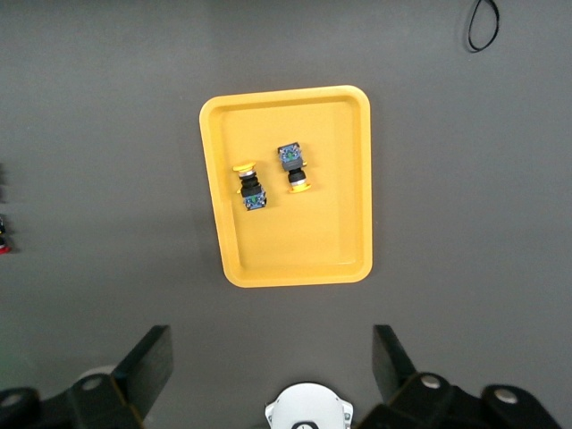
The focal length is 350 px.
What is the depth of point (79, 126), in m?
0.589
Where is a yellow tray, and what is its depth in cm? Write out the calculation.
Location: (308, 237)
Endpoints: (283, 91), (293, 284)
Apparent size = √((293 − 283)² + (284 − 91)²) = 193 px
Actual size ≈ 33.3 cm
Distance from the camera = focal length × actual size ÷ apparent size = 350 × 33.3 ÷ 193 = 60.4 cm
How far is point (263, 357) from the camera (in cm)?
72.1
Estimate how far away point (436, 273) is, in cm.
63.6
